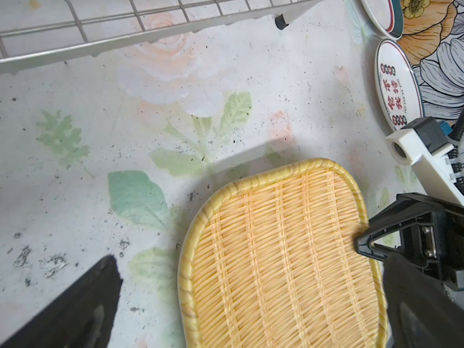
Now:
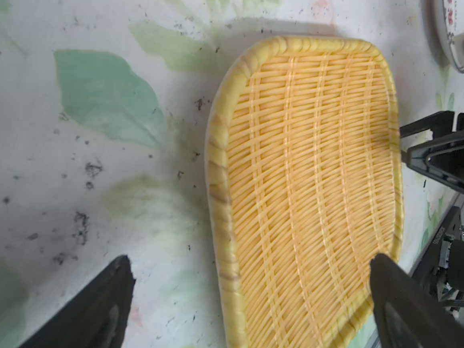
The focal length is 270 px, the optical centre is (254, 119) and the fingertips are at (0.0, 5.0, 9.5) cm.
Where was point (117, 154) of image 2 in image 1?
[138, 233]
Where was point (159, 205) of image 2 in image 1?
[163, 268]
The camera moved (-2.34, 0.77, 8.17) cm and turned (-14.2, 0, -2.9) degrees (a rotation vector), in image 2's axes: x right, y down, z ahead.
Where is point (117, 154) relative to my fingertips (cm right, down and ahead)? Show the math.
In image 1: (138, 233)
Lens distortion: small
With the camera's turn undone = (138, 233) rotated by (14.2, 0, 2.9) degrees = (142, 155)
Shift in x = 142 − 117 = 25 px
Pixels from centre = 142 − 254 = -112 px
Depth = (focal length × move right − pixels from centre × move ahead) ÷ shift = (270 × (-2.34) − (-112) × 8.17) ÷ 25 = (-631.8 − (-915.04)) ÷ 25 = 283.24 ÷ 25 = 11.3 cm
Right of the camera = (x − centre x) × depth ÷ focal length = (117 − 254) × 11.3 ÷ 270 = -5.7 cm
Down from the camera = (y − centre y) × depth ÷ focal length = (154 − 119) × 11.3 ÷ 270 = 1.5 cm
From the fingertips = (right, down, depth) − fingertips = (-5.7, 1.5, 11.3) − (0.0, 5.0, 9.5) = (-5.7, -3.5, 1.8) cm
Would closing now pinch that exact spot? no
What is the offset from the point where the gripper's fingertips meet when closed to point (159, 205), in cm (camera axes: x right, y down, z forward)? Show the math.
In image 1: (163, 268)
Lens distortion: small, but non-square pixels can throw off triangulation
Depth by eye ≈ 12.7 cm
Right of the camera ≈ -4.5 cm
Down from the camera ≈ 3.8 cm
From the fingertips = (right, down, depth) − fingertips = (-4.5, 3.8, 12.7) − (0.0, 5.0, 9.5) = (-4.5, -1.2, 3.2) cm
Would closing now pinch that exact spot? no
